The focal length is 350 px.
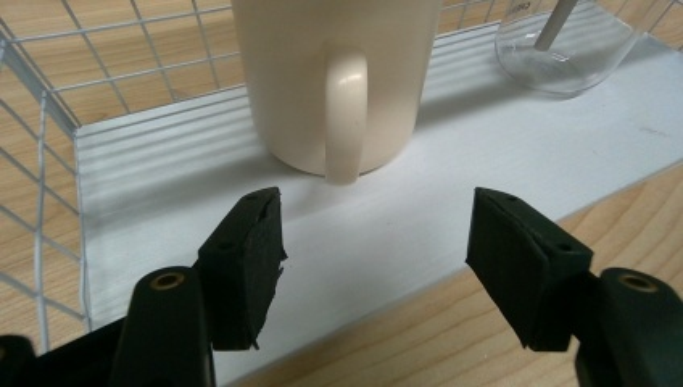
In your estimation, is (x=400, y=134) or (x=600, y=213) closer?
(x=400, y=134)

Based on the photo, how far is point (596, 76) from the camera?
0.658 ft

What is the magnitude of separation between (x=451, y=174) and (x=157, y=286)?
0.145m

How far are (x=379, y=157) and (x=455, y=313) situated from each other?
0.254ft

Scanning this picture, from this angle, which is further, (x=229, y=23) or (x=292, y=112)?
(x=229, y=23)

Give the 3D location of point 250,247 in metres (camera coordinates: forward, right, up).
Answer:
(0.073, -0.019, -0.012)

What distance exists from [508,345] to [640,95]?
0.186 m

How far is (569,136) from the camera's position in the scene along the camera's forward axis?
0.635 feet

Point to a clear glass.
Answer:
(562, 44)

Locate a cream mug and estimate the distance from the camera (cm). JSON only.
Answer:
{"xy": [335, 79], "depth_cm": 9.6}

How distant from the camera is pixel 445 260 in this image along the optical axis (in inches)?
5.86

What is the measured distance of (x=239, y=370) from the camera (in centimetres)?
12.4

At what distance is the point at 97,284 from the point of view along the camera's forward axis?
0.136 meters

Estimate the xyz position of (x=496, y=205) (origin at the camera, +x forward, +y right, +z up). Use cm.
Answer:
(8.7, 3.9, -0.3)

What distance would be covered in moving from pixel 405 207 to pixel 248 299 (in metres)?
0.105

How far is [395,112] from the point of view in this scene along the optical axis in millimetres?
143

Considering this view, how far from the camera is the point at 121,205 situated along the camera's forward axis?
0.514 ft

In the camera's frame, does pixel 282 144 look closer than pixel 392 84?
No

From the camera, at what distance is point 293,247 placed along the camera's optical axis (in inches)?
5.87
